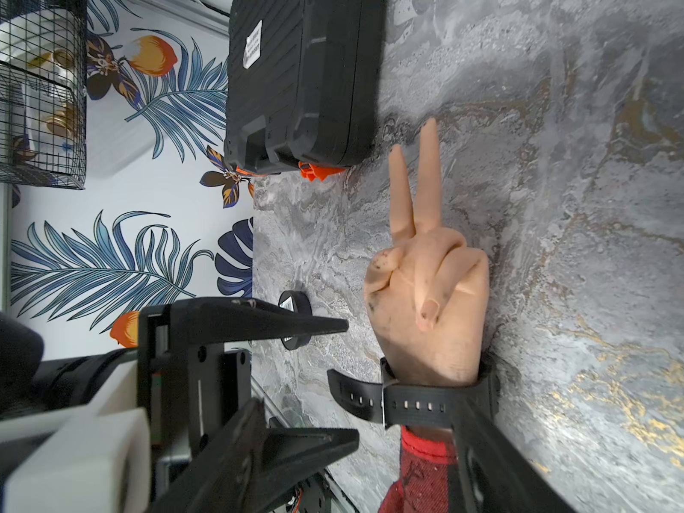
In the image, is the watch up or down from the large black tool case at (306, 47)?
Answer: Down
Tell me whether the watch has to head closer to the camera or farther from the camera to reach the large black tool case at (306, 47).
Answer: Farther
Suppose the gripper slides to the right. Is it moving toward the watch?
Answer: Yes
is the large black tool case at (306, 47) sitting to the right of the fingers?
Answer: No
